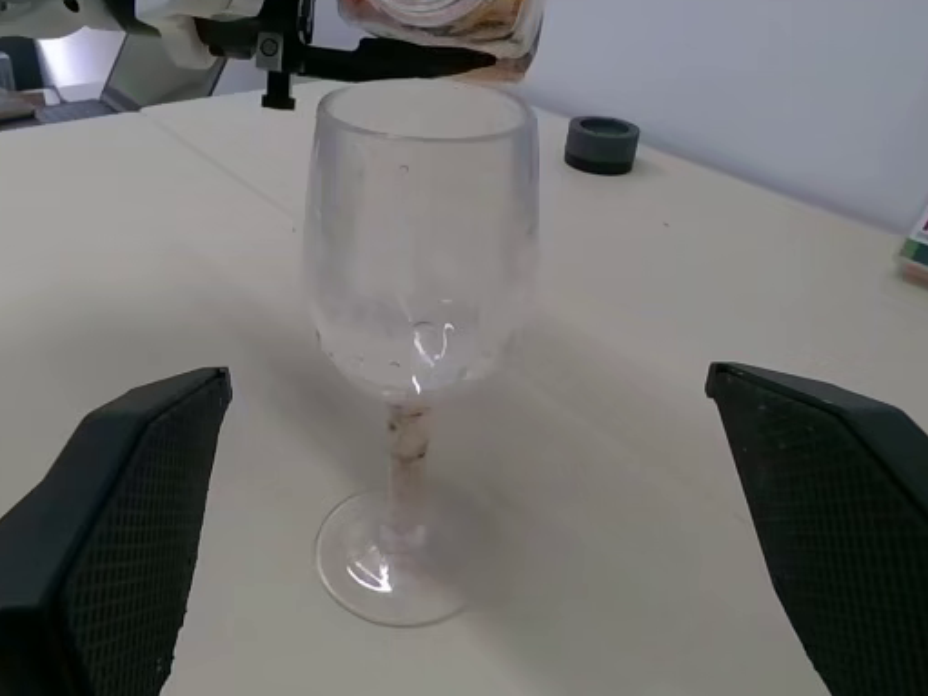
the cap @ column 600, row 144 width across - 6.4 cm
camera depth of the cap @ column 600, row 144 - 66.7 cm
